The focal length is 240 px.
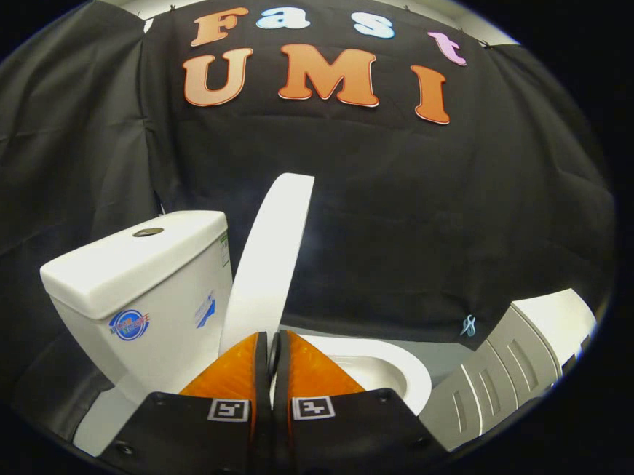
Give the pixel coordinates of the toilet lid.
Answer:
[268,260]

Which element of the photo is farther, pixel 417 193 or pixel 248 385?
pixel 417 193

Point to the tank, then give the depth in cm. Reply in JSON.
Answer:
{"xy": [148, 289], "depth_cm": 21.4}

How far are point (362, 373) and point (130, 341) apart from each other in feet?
1.702

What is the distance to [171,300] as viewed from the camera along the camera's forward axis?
26.0cm

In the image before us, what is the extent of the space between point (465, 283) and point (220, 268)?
1.145 m

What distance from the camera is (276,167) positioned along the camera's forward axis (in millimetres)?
931

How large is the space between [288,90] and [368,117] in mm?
347

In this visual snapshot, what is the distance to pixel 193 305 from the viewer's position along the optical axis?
319mm

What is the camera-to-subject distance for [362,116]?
82.6 centimetres

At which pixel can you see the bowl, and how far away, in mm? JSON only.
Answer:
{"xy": [381, 369], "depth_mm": 475}

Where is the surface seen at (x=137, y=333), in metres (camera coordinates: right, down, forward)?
(-0.198, 0.129, 0.193)

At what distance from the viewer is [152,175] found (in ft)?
3.046

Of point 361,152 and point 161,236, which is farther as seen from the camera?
point 361,152

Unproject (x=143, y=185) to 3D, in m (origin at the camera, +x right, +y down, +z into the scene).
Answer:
(-0.807, -0.297, 0.889)

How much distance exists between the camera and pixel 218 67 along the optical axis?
2.487 ft

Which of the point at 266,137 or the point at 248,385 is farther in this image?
the point at 266,137

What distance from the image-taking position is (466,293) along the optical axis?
104.0cm

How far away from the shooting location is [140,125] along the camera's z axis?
812mm

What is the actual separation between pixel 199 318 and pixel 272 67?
3.557 feet
